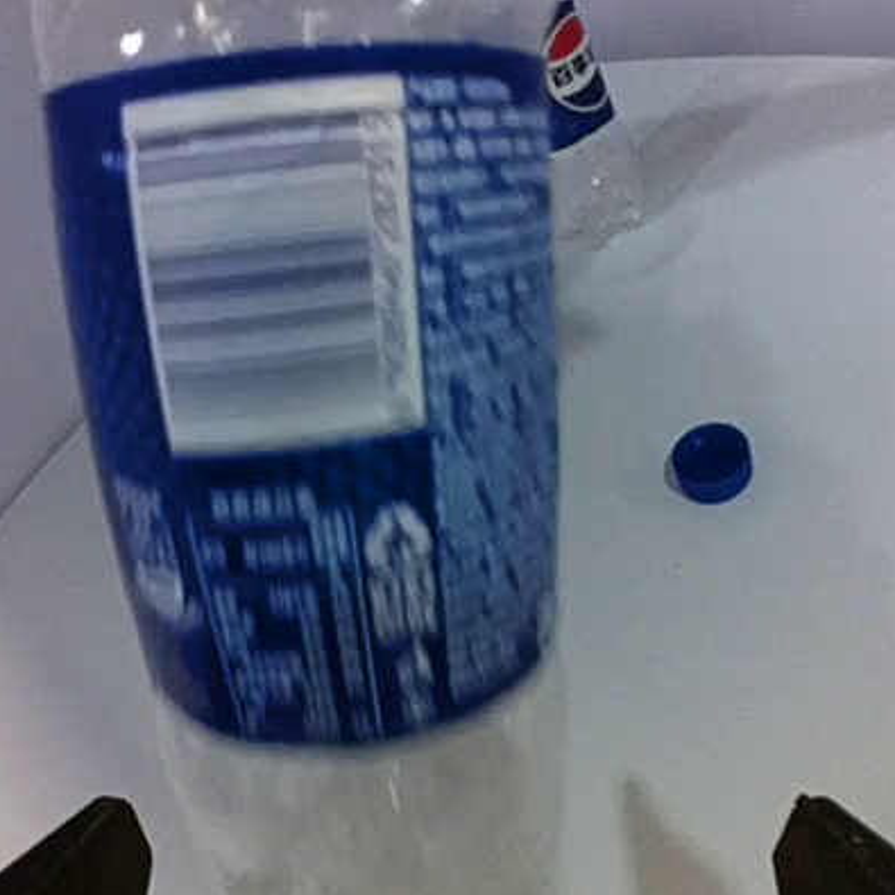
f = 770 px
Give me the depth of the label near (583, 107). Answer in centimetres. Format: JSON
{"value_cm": 35.4}

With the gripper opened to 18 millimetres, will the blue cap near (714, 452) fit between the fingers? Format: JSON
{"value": false}

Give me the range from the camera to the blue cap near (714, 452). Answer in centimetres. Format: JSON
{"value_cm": 27.9}

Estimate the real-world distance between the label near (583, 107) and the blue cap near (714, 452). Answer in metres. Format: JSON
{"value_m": 0.190}

